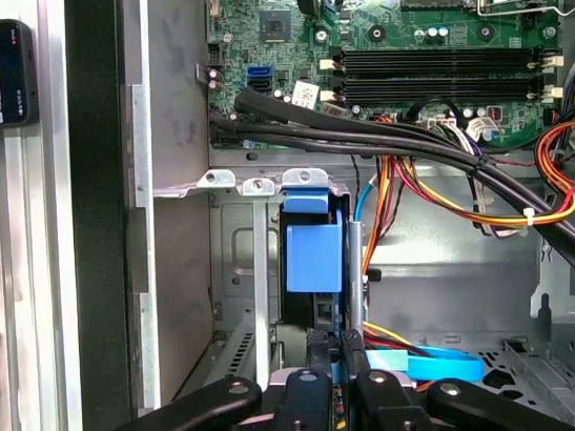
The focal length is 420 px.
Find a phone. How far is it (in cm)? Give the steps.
Location: (2, 74)
Opposite edges: (5, 19), (5, 126)
Size in the image = 126 - 19 = 107 px
Physical size: about 8.0 cm
Distance = focal length * physical size / size in the image = 420 * 8.0 / 107 = 31.4 cm
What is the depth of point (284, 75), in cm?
29.2
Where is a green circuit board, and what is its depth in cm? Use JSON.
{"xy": [393, 12], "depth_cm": 29.0}
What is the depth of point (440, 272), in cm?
31.6
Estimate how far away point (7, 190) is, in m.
0.329
